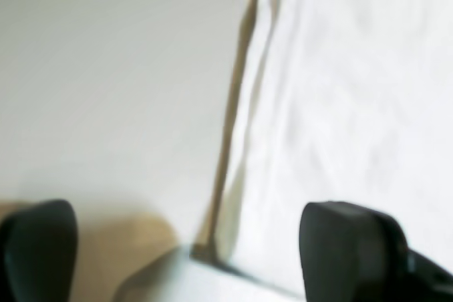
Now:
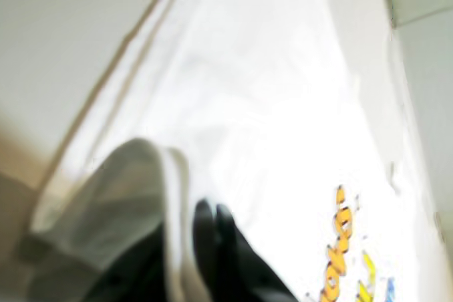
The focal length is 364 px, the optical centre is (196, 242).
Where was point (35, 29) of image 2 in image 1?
out of view
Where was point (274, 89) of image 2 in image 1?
out of view
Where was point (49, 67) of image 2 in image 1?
out of view
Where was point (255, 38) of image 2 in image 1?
out of view
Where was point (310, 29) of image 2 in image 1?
out of view
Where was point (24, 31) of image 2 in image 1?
out of view
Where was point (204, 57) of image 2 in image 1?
out of view
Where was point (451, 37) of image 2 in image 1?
out of view
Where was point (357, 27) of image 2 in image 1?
out of view
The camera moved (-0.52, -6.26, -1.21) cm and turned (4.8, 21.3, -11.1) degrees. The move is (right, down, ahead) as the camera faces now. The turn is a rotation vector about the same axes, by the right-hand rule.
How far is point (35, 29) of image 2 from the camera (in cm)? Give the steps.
In image 1: out of view, so can't triangulate
Depth by eye ≈ 13.7 cm
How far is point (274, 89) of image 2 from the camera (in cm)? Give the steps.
In image 1: out of view, so can't triangulate
Depth by eye ≈ 26.4 cm
